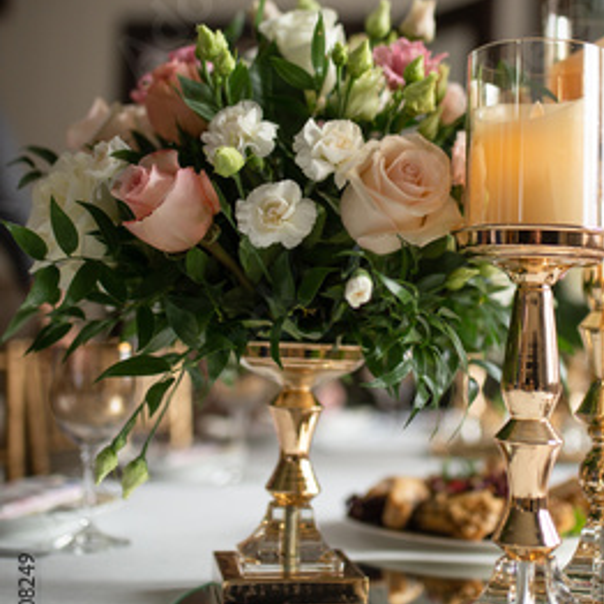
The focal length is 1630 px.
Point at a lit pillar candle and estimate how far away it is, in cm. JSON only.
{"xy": [531, 167], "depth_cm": 97.3}
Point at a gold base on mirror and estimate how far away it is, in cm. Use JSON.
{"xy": [291, 487], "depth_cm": 113.8}
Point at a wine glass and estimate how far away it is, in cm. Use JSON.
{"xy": [91, 423], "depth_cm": 134.9}
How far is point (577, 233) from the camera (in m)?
0.970
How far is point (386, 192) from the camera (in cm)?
103.2
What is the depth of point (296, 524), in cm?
113.4
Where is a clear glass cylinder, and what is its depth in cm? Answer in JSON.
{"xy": [538, 134], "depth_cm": 97.7}
